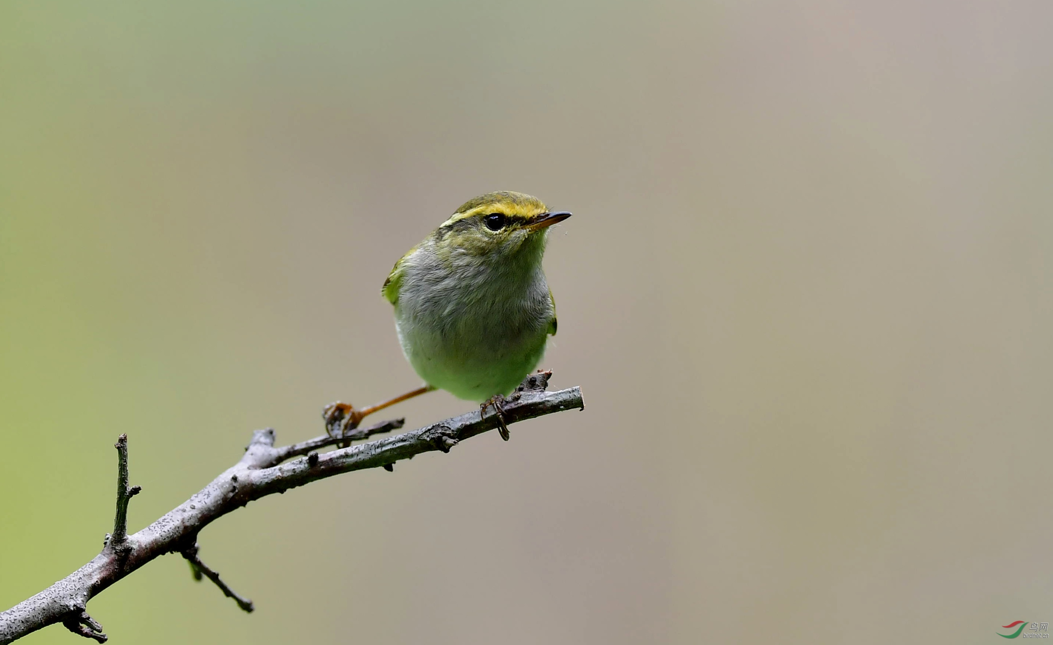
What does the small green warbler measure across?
Maybe 35 millimetres.
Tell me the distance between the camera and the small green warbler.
I'd estimate 166 millimetres.
